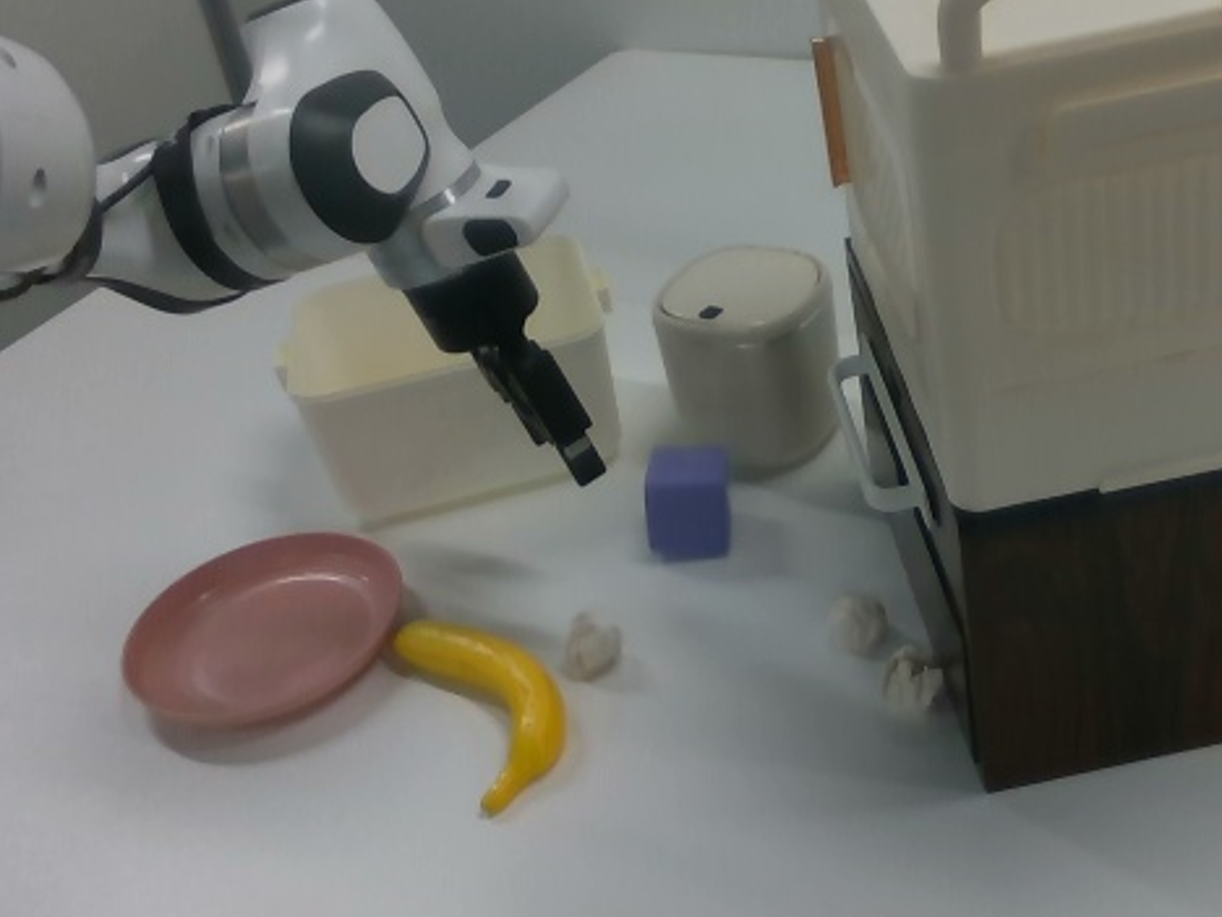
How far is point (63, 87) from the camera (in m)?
0.675
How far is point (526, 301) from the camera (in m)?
1.014
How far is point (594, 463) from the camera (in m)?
1.039
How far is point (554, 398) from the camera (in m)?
0.997
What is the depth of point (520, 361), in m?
1.000
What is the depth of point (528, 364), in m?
0.988
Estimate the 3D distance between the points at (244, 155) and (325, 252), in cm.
6.6
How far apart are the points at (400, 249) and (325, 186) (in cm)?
11.9
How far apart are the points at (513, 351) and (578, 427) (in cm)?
6.4
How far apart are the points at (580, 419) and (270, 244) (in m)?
0.227
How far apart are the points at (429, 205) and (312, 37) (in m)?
0.118
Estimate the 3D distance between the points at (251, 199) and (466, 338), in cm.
18.5
